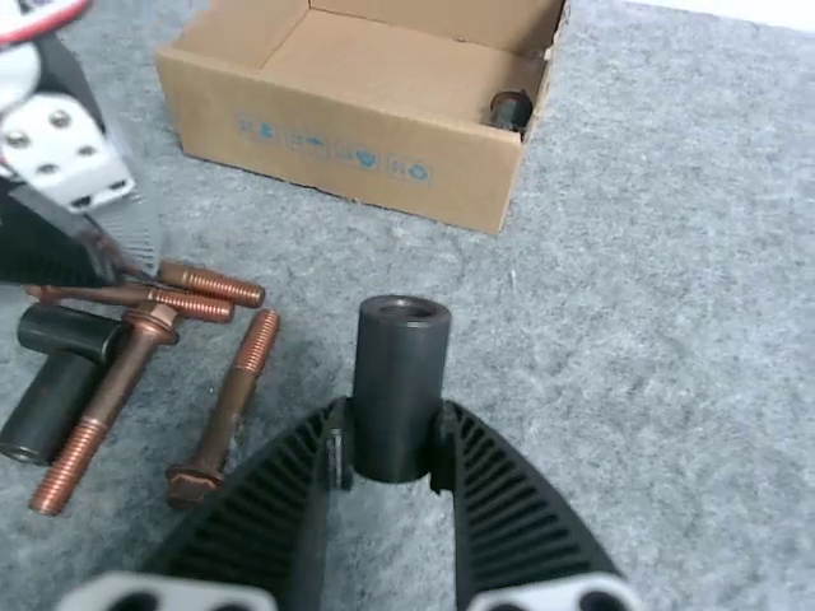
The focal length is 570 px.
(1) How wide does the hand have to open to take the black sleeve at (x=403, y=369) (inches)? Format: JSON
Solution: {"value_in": 0.7}
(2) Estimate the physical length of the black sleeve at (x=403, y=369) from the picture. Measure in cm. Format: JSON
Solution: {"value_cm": 3.8}
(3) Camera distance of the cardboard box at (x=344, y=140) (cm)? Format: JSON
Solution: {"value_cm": 22.8}
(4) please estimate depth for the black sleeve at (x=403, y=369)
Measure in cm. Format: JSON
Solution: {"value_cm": 10.5}
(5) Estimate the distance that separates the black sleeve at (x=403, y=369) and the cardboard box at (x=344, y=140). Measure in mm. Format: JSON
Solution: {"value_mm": 148}
